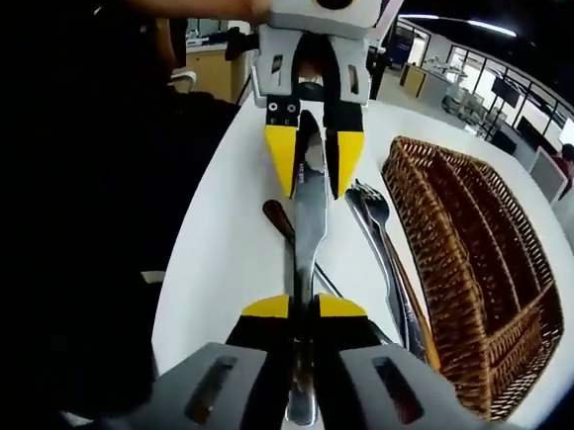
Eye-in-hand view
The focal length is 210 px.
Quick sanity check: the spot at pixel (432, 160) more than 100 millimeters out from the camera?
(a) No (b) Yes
b
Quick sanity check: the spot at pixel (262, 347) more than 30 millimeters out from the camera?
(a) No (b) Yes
b
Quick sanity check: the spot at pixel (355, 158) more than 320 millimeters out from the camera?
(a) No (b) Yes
a
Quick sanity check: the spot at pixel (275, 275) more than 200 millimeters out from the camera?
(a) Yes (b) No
b
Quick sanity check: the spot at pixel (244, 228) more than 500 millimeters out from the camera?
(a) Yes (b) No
b
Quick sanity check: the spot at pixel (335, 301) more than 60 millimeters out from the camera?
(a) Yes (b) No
a
